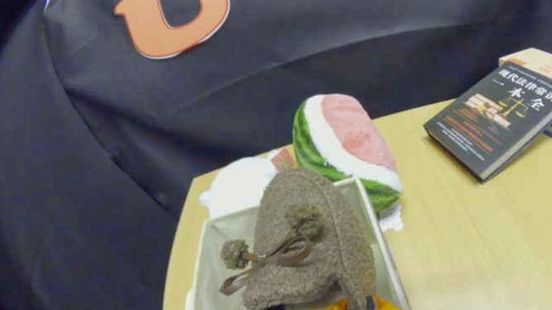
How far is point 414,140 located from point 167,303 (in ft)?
2.191

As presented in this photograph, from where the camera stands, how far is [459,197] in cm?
35.3

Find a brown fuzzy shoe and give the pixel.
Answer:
[313,242]

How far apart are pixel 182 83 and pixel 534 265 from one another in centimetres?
86.5

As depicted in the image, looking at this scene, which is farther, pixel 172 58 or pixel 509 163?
pixel 172 58

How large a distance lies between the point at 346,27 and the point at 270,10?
19.5 cm

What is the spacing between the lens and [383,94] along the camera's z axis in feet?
2.182

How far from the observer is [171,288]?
0.482 meters

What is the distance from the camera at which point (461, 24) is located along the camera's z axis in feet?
1.673

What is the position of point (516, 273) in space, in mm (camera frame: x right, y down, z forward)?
(295, 178, 207)

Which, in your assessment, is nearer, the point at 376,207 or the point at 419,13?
the point at 376,207

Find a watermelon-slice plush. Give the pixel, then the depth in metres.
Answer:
(348,147), 0.376 metres

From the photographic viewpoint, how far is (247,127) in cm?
75.4

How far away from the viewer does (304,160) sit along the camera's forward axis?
40.9 cm

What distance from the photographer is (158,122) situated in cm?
75.2

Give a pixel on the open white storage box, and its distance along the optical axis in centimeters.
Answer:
(201, 294), 25.0 centimeters

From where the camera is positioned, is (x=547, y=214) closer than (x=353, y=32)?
Yes

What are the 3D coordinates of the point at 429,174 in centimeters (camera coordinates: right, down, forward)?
(26.7, 3.7, 41.7)

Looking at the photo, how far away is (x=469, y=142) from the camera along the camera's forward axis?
37.1 cm

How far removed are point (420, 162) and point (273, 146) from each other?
438mm
